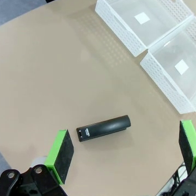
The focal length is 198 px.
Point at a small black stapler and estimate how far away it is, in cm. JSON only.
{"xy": [103, 128], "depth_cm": 41.6}
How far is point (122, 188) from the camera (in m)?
0.412
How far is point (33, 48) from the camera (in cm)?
48.1
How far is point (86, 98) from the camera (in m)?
0.475
